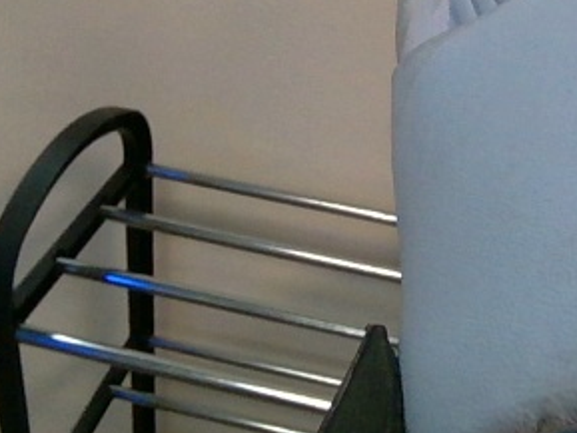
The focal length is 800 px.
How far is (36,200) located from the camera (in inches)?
16.02

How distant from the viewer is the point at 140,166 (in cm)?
50.7

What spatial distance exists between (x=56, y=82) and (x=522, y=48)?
476mm

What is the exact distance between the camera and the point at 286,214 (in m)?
0.532

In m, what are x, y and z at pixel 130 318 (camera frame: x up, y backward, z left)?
(-0.074, -0.598, 0.114)

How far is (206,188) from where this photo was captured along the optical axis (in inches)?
21.16

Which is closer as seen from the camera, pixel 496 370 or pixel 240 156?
pixel 496 370

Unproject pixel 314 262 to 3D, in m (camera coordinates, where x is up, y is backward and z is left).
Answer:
(-0.028, -0.498, -0.017)

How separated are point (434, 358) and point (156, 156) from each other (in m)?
0.472

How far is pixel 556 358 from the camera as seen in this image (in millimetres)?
66

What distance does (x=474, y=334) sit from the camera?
2.91 inches

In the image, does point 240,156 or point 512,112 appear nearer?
point 512,112

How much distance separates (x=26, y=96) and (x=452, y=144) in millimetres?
492

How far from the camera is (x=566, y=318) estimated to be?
0.067 metres

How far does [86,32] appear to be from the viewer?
50.2cm

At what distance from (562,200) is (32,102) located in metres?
0.511

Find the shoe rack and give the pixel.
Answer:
(78, 346)
